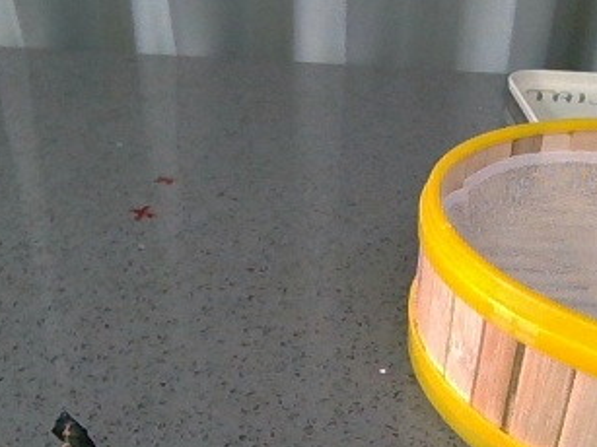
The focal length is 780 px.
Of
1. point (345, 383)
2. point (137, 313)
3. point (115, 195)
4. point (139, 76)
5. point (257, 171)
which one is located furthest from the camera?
point (139, 76)

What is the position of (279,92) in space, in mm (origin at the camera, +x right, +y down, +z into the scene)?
(-15, -106, 657)

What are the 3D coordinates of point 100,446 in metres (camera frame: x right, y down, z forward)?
(-0.068, 0.076, 0.265)

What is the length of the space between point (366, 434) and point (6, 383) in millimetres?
137

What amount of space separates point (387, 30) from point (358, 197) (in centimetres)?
32.1

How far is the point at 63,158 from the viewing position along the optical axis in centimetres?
50.8

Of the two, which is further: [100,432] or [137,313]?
[137,313]

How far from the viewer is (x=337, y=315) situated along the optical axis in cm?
34.0

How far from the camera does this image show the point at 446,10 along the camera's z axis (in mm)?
728

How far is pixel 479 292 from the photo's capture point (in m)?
0.243

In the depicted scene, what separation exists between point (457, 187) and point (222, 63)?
438 millimetres

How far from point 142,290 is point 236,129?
0.229 metres

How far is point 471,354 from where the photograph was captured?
0.252 meters

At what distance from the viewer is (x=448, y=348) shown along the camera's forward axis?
26.7 cm

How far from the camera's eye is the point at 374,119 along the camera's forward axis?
0.593 metres

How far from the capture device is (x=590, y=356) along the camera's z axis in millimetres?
212

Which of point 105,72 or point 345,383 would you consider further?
point 105,72

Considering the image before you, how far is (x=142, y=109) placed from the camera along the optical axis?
0.605m

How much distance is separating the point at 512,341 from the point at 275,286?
0.152 meters

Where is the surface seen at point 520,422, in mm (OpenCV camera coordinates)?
(71, 63, 238)

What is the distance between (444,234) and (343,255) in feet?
0.413

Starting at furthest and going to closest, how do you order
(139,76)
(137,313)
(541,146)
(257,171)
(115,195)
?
(139,76) → (257,171) → (115,195) → (541,146) → (137,313)

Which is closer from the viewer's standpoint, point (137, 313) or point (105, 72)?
point (137, 313)
